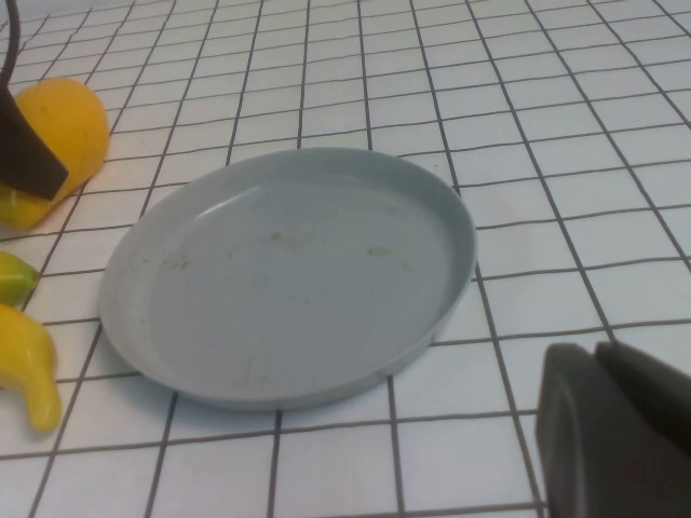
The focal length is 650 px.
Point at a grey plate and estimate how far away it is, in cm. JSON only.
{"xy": [293, 275], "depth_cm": 36.4}
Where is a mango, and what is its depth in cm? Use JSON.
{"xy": [70, 134], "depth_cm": 44.4}
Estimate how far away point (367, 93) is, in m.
0.54
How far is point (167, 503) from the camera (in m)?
0.28
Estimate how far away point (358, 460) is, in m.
0.28
